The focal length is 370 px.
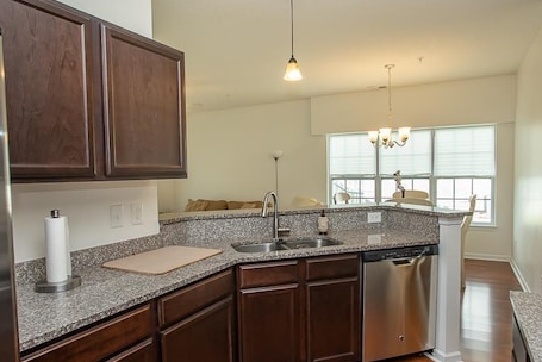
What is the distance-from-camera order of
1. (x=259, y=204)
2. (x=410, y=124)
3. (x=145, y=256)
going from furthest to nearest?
(x=259, y=204) → (x=410, y=124) → (x=145, y=256)

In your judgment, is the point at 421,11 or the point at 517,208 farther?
the point at 517,208

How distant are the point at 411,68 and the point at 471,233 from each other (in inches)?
108

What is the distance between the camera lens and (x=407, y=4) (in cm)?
300

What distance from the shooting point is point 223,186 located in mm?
7861

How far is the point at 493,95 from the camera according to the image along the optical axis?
5.39 meters

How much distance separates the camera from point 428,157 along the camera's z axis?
19.9 feet

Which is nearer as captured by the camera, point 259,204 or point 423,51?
point 423,51

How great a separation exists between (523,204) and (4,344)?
16.7 feet

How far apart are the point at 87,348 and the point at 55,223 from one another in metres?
0.59

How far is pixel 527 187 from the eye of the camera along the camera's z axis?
418 centimetres

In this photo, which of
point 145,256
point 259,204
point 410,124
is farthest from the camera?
point 259,204

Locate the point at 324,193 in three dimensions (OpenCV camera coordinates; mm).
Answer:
(993, 238, 6826)

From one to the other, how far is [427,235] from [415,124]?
12.0 feet

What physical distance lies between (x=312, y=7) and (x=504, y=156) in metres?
4.08

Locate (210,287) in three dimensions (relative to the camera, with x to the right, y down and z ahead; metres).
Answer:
(-0.32, 0.58, 1.99)

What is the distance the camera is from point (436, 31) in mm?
3610

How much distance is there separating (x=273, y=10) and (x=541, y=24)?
2.51 m

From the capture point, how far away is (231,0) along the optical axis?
115 inches

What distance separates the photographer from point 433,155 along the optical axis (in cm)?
600

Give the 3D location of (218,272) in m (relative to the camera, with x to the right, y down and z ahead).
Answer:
(-0.29, 0.51, 2.06)

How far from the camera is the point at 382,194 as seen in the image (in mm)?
6408

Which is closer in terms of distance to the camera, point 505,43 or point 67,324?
point 67,324
